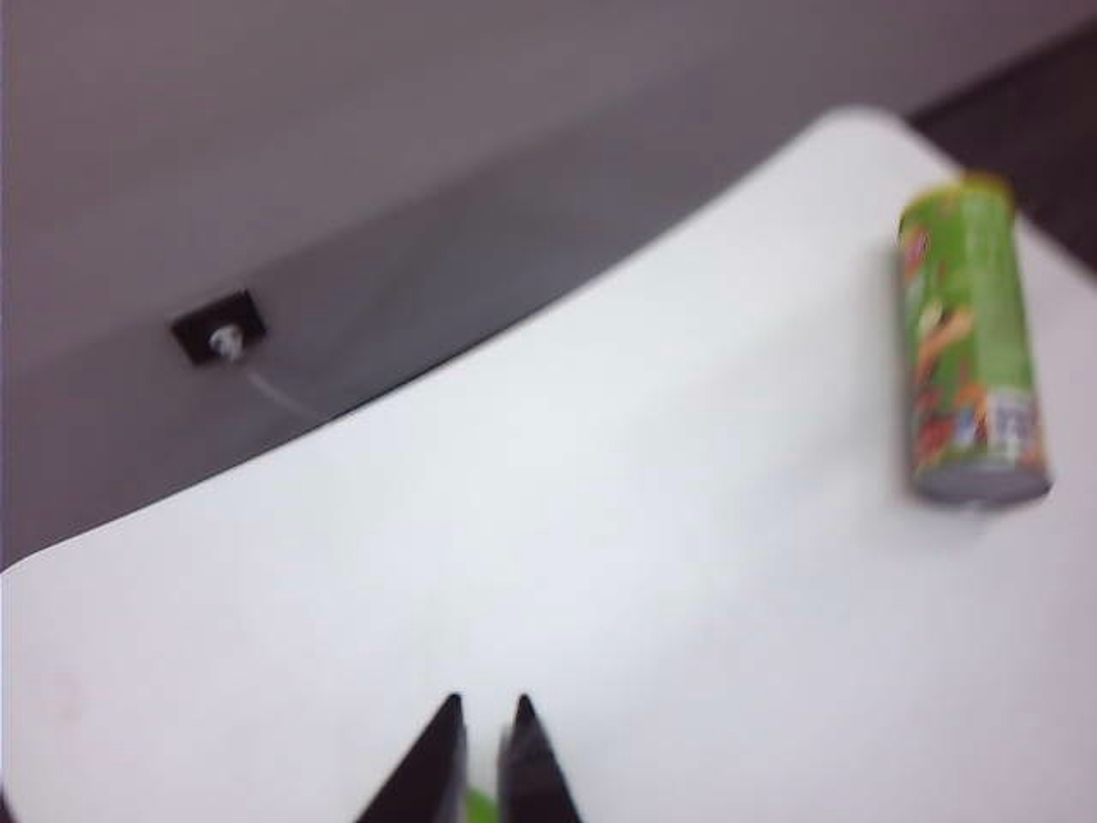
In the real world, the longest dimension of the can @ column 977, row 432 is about 206 millimeters.
